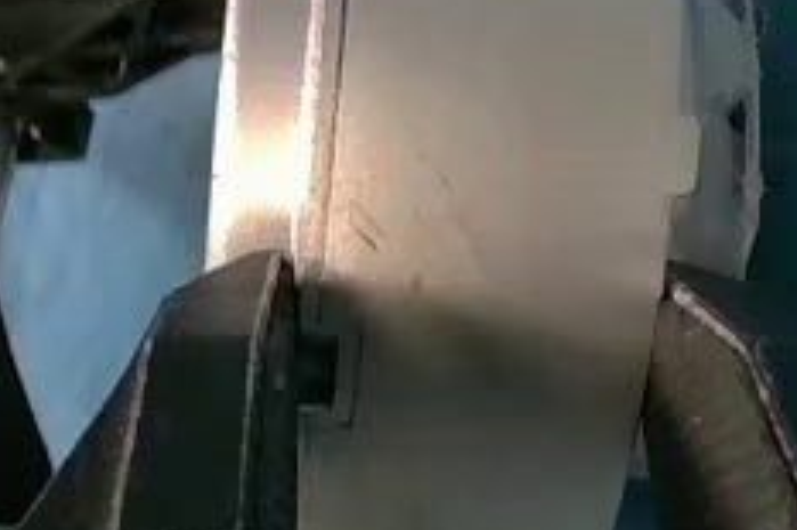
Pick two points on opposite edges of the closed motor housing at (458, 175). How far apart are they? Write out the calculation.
Actual span ≈ 4.1 cm
Endpoints: (213, 159), (755, 196)
Span in the image = √((755 − 213)² + (196 − 159)²) = 543 px
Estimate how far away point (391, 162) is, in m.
0.089
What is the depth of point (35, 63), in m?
0.181
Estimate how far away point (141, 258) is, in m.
0.276
